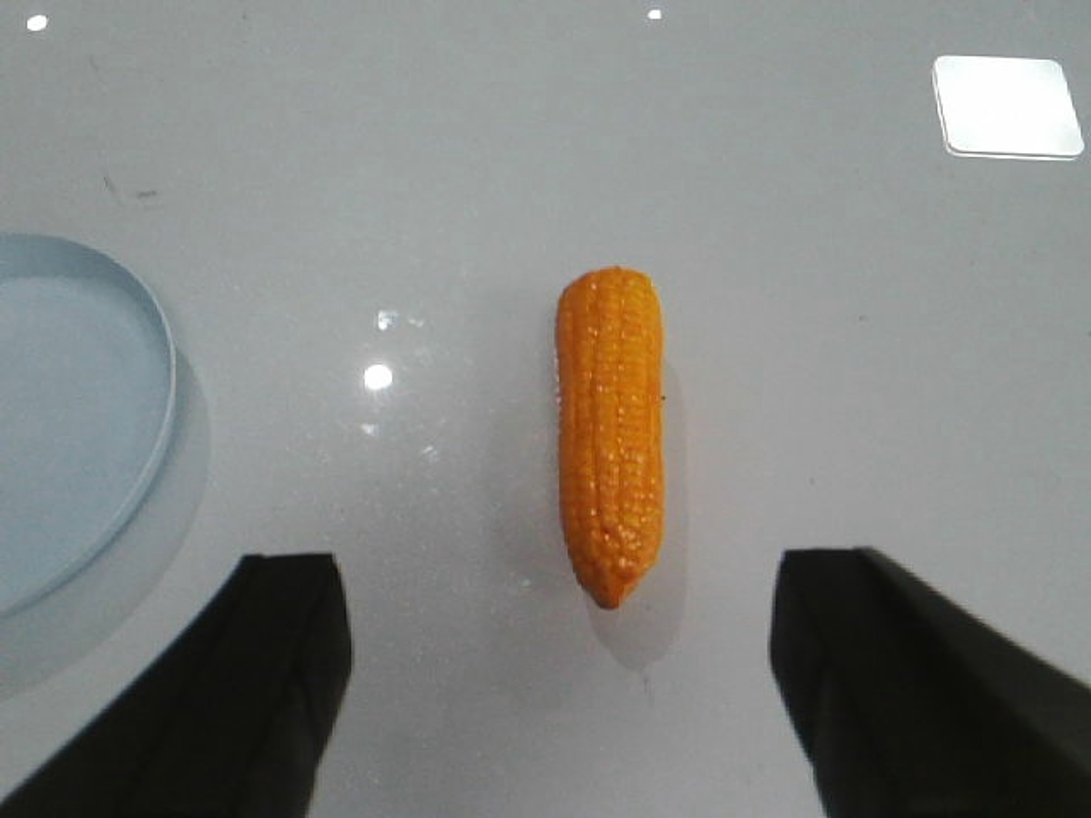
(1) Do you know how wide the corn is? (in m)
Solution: 0.039 m
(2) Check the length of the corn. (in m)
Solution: 0.135 m
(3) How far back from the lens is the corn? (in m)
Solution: 0.312 m
